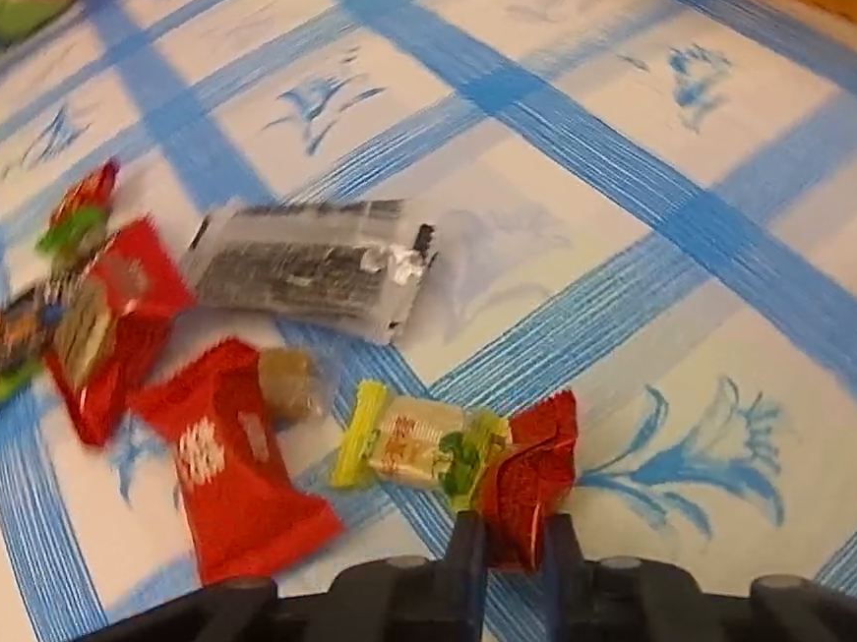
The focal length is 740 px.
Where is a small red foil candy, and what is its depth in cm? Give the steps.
Pixel: (534, 473)
Opposite edges: (496, 463), (566, 494)
Span in the image = sqrt((566 - 496)^2 + (494 - 463)^2) = 77 px
True span ≈ 1.7 cm
Depth = focal length * true span / span in the image = 740 * 1.7 / 77 = 16.3 cm
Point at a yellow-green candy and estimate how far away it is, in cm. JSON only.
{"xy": [421, 453], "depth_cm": 19.0}
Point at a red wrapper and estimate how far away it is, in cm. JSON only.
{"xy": [234, 473], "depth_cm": 17.5}
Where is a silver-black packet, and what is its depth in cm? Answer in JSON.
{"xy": [313, 271], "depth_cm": 21.9}
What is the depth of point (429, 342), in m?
0.224
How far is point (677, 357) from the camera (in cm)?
20.9
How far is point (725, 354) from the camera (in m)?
0.208
